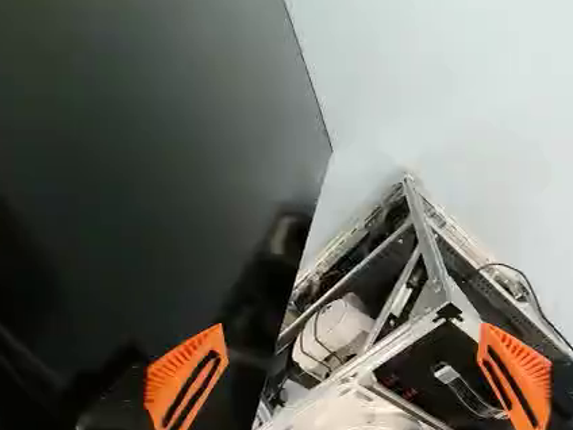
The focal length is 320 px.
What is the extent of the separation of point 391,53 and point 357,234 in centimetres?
42.5

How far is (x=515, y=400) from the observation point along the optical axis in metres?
0.112

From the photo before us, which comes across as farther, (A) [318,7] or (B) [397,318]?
(A) [318,7]

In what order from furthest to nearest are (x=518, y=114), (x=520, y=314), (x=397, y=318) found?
(x=518, y=114) > (x=520, y=314) > (x=397, y=318)

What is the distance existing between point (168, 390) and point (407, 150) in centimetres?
79.6

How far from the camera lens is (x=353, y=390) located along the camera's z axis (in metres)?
0.417

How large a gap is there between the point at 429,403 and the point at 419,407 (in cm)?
1.7

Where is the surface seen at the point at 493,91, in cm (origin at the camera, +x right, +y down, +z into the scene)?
(48.1, -29.1, 71.5)

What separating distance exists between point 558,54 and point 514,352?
840 millimetres

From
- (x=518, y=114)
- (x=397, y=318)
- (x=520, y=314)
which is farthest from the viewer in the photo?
(x=518, y=114)

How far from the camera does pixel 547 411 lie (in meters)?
0.090

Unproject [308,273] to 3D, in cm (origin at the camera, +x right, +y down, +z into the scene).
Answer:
(6.8, 17.5, 94.6)

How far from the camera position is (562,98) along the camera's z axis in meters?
0.684

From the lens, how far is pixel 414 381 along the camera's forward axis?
437 millimetres

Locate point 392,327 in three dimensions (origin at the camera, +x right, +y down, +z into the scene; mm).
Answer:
(150, 160, 423)

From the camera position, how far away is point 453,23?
68.7cm

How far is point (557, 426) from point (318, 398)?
1.308 feet

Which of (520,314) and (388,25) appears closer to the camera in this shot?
(520,314)

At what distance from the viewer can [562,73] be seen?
667 mm

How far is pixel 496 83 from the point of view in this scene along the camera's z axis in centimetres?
70.8

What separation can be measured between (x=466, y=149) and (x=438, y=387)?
1.957ft

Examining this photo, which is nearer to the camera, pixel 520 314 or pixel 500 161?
pixel 520 314

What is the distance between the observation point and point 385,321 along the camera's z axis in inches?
16.85
